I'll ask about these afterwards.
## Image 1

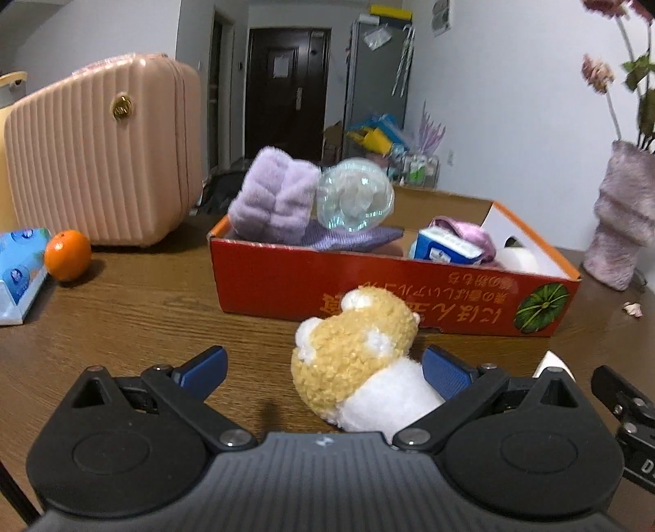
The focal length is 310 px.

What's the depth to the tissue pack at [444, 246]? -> about 0.23 meters
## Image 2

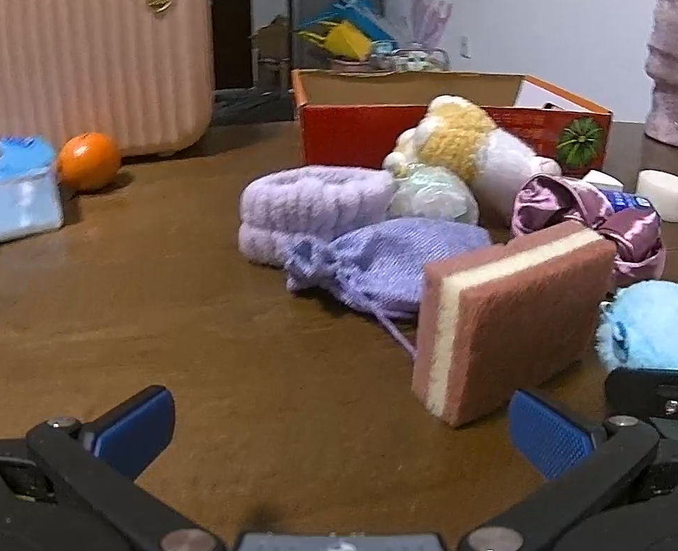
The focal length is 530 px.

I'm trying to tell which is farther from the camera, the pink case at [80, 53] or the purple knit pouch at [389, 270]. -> the pink case
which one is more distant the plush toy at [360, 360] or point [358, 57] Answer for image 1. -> point [358, 57]
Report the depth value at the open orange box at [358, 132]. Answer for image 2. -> about 0.47 meters
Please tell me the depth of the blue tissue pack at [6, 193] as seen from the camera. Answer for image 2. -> about 0.36 meters
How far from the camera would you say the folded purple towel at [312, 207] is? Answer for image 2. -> about 0.31 meters
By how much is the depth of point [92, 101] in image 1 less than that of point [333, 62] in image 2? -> 2.47 meters
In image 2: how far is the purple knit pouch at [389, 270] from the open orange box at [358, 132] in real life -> about 0.21 meters
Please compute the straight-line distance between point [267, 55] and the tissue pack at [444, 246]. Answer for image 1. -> about 4.58 meters
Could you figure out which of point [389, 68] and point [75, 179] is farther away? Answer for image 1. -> point [389, 68]
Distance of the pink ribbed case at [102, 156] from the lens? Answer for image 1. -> about 0.26 meters
